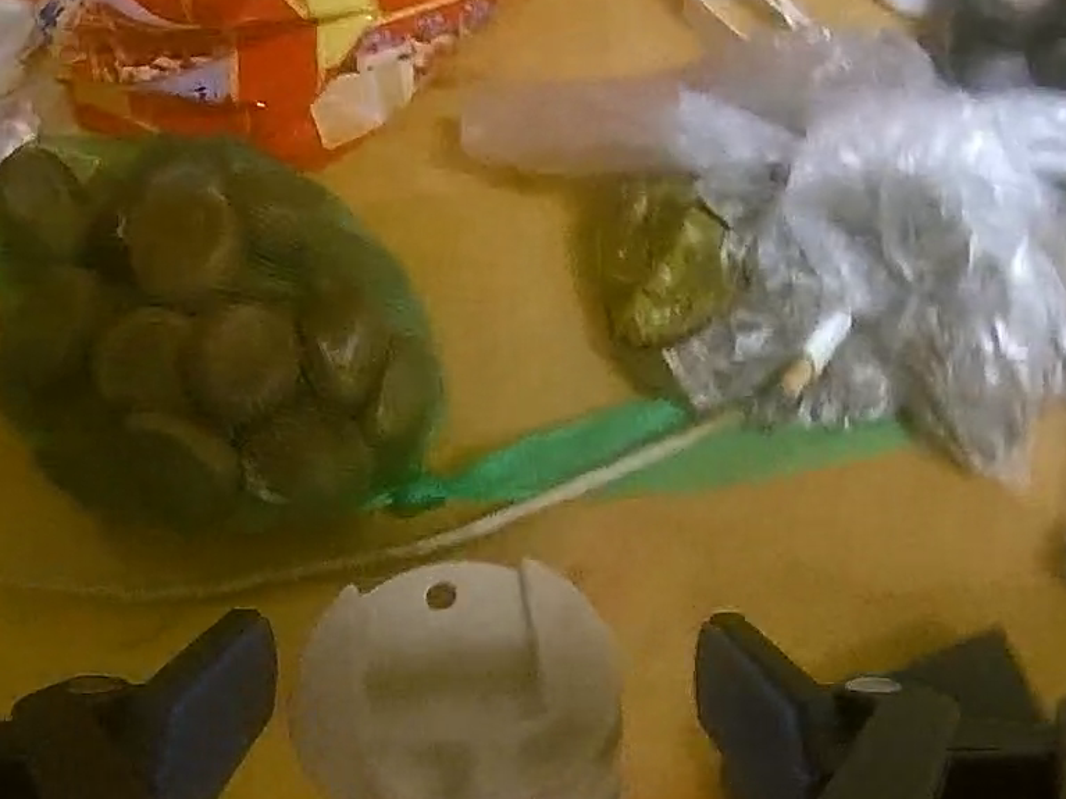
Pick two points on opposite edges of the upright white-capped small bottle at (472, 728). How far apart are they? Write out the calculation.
Real size ≈ 4.5 cm
Edge pixels: (292, 732), (623, 725)
Size in pixels = √((623 − 292)² + (732 − 725)²) = 331 px
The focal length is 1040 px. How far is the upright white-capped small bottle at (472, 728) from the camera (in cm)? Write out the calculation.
Distance = focal length × real size / size in pixels = 1040 × 4.5 / 331 = 14.1 cm
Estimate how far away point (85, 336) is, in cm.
24.4
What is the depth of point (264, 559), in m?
0.25
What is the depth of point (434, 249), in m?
0.30
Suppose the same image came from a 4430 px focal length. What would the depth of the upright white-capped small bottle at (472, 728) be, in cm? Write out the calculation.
Distance = focal length × real size / size in pixels = 4430 × 4.5 / 331 = 60.2 cm
